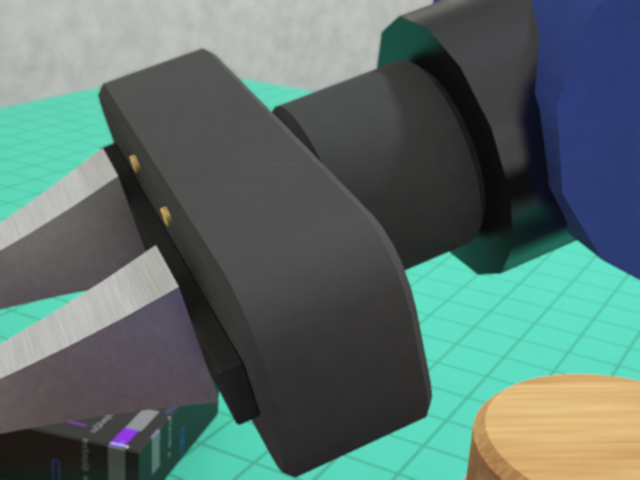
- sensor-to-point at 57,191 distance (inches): 11.7
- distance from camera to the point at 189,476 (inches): 17.1
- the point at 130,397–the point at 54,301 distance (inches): 14.4
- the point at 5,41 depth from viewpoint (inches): 105.8
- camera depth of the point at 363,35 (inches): 148.6
